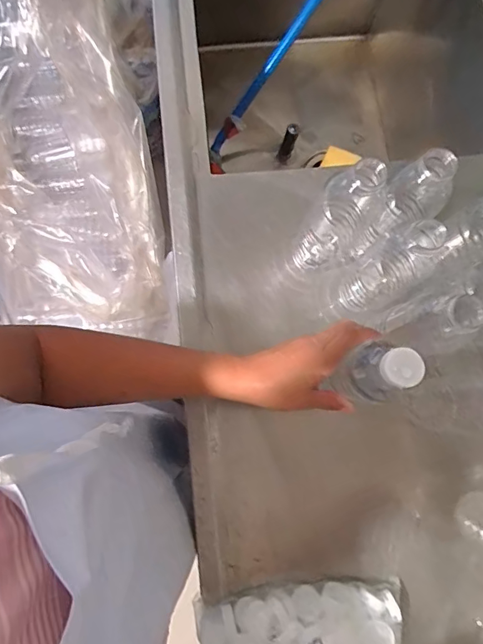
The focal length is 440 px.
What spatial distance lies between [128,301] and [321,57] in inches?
31.28

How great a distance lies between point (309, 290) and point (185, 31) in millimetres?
407

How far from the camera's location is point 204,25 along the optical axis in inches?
49.09

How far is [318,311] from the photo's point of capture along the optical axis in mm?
586

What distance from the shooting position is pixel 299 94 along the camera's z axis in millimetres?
1053

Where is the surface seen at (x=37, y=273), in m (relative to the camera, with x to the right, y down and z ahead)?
(-0.324, -0.077, 0.671)

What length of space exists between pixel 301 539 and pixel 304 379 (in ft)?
0.75

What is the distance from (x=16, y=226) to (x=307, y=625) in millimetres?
712

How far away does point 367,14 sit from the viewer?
98.6cm

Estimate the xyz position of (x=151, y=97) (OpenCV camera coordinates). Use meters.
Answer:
(-0.238, -0.592, 1.133)

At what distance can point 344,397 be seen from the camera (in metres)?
0.44

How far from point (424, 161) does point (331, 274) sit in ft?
0.64

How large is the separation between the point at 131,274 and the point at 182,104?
25.3 centimetres

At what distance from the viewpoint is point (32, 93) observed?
83.0 cm

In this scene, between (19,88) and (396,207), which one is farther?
(19,88)

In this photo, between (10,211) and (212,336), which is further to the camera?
(10,211)

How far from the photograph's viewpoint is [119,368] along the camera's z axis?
40.5 cm

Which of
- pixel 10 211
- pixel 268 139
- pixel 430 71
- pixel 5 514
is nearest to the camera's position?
pixel 5 514

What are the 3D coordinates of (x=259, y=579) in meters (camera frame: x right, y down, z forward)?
(0.019, 0.294, 0.505)

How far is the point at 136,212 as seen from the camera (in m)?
0.68

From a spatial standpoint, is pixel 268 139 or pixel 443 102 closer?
pixel 443 102

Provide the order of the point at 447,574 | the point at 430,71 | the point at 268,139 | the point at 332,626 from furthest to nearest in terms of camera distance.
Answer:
the point at 268,139 > the point at 430,71 > the point at 447,574 > the point at 332,626

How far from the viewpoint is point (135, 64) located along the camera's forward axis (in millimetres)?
1125
